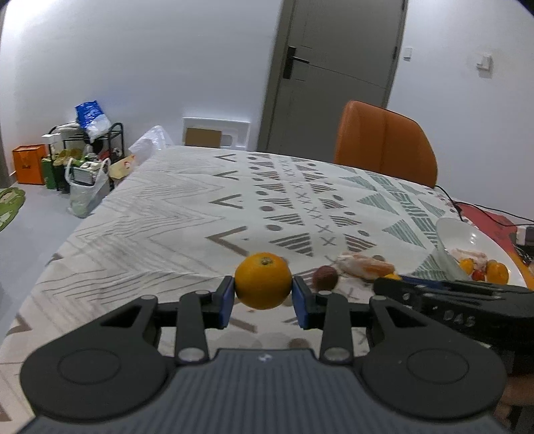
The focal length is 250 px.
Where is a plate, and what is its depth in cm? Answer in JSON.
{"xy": [455, 234], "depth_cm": 32.3}
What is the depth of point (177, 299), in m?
0.19
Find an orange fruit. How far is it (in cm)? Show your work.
Position in the image: (262, 279)
Edge pixels: (234, 280), (291, 280)
Size in the image = 291 - 234 = 57 px
True size ~ 3.2 cm
Distance = focal length * true size / size in the image = 250 * 3.2 / 57 = 14.0 cm
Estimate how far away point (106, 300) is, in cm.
16.7
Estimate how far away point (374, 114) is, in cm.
74.7
